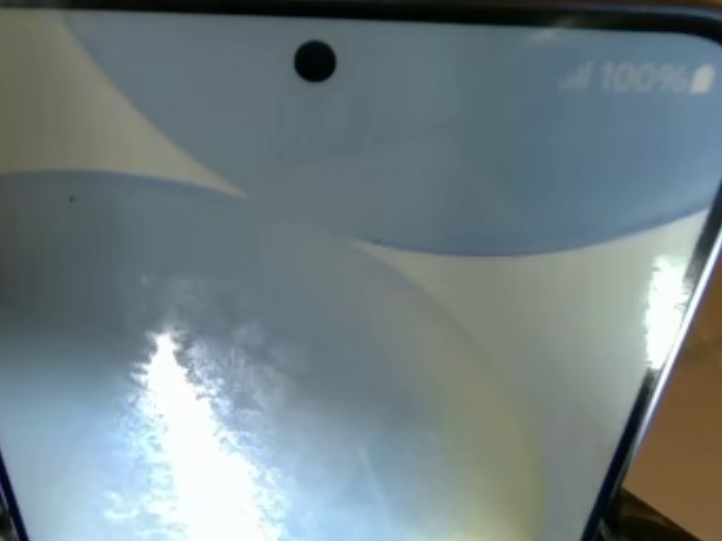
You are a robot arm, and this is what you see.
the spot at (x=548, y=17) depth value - 0.056 meters
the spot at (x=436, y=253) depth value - 0.065 meters
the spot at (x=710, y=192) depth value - 0.063 meters
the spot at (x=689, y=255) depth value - 0.066 meters
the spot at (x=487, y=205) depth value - 0.063 meters
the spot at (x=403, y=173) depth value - 0.061 meters
